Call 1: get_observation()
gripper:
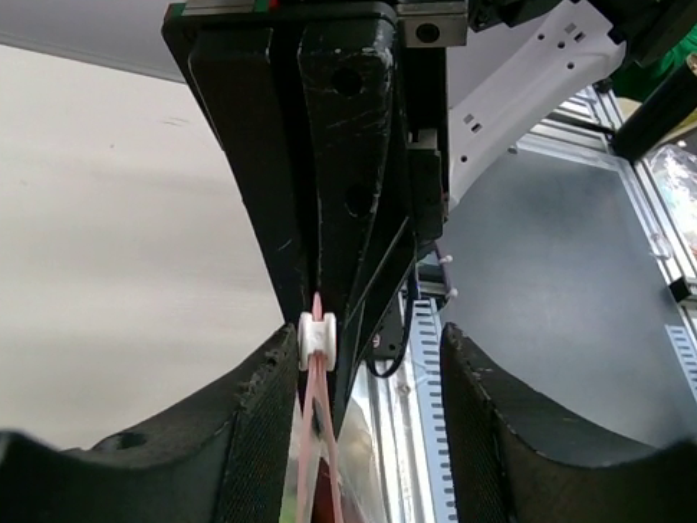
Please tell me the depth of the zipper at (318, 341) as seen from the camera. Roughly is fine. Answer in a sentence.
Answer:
The distance between the lens and the zipper at (318, 341) is 17 cm.
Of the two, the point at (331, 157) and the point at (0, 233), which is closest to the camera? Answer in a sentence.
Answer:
Checking the point at (331, 157) against the point at (0, 233), the one with less depth is the point at (331, 157).
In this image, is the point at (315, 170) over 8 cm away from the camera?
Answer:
Yep.
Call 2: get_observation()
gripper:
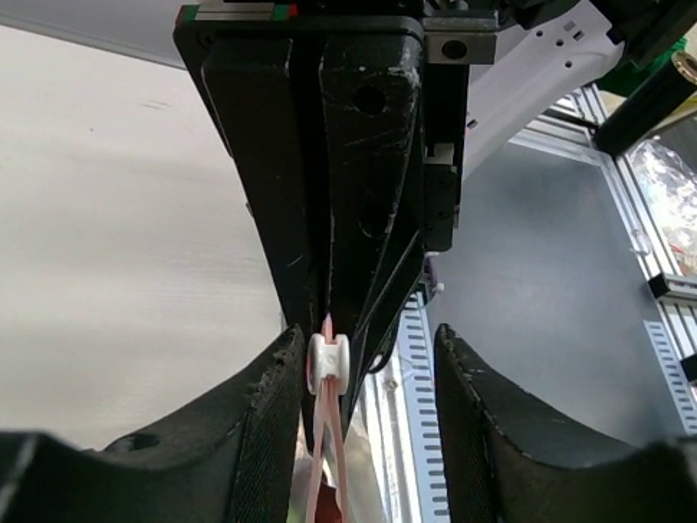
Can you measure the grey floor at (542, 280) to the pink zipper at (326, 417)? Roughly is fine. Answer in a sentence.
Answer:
The grey floor at (542, 280) and the pink zipper at (326, 417) are 58 cm apart.
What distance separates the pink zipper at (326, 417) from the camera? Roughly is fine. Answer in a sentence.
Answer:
The scene depth at the pink zipper at (326, 417) is 16 cm.
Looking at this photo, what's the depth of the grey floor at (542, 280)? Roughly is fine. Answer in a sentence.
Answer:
The z-distance from the camera to the grey floor at (542, 280) is 69 cm.
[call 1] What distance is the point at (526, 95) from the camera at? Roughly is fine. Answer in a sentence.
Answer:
Along the camera's viewing axis, the point at (526, 95) is 43 cm out.
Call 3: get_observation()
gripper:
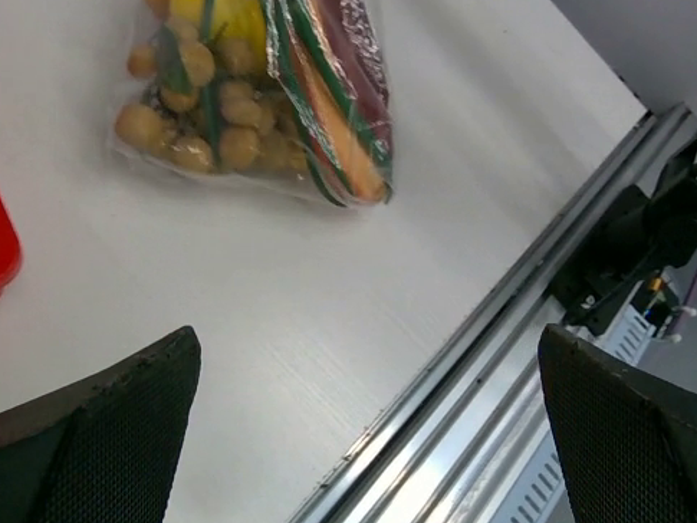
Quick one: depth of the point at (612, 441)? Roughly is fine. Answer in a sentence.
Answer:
The camera is separated from the point at (612, 441) by 10 cm.
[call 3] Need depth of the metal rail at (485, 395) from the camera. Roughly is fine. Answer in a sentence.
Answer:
The metal rail at (485, 395) appears at a camera distance of 45 cm.
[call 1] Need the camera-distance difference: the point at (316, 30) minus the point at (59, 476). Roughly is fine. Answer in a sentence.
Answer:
Seen from the camera, the point at (316, 30) lies further off than the point at (59, 476) by about 9 cm.
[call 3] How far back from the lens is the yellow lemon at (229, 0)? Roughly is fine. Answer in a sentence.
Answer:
In camera coordinates, the yellow lemon at (229, 0) has a depth of 36 cm.
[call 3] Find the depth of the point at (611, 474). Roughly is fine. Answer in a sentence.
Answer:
The point at (611, 474) is at a depth of 10 cm.
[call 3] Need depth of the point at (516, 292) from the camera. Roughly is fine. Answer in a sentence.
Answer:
The point at (516, 292) sits 51 cm from the camera.
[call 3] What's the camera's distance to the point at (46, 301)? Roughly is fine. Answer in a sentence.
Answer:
Along the camera's viewing axis, the point at (46, 301) is 35 cm out.
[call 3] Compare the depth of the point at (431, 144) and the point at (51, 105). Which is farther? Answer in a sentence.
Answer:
Of the point at (431, 144) and the point at (51, 105), the one with the larger depth is the point at (431, 144).
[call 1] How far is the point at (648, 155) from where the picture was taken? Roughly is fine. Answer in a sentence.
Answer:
Looking through the camera, the point at (648, 155) is about 94 cm away.
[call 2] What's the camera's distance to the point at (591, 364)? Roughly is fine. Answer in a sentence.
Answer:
The point at (591, 364) sits 65 cm from the camera.
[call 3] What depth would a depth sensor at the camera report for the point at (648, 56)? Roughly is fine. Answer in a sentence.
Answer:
From where the picture was taken, the point at (648, 56) is about 72 cm away.
